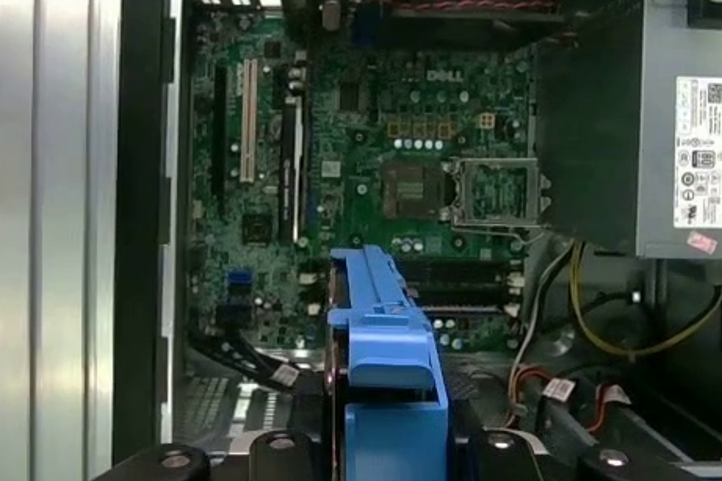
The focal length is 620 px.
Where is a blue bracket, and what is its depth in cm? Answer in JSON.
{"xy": [397, 436], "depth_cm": 12.7}
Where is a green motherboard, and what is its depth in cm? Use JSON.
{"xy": [334, 143], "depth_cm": 45.1}
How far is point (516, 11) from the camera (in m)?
0.312
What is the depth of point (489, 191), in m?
0.454
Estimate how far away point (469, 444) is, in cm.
11.8
